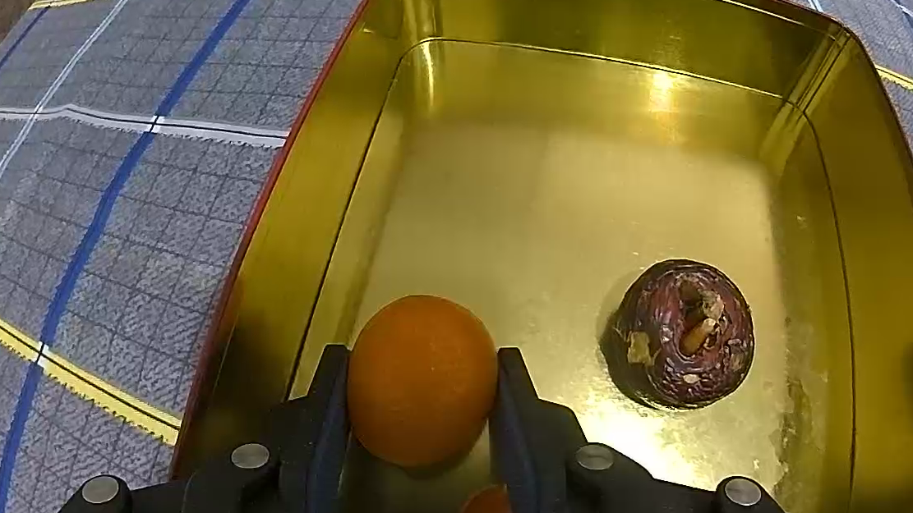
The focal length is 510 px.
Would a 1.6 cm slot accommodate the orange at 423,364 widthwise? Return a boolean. False
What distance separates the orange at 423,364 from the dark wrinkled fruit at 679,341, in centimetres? From the orange at 423,364 to the dark wrinkled fruit at 679,341 it is 6.2 cm.
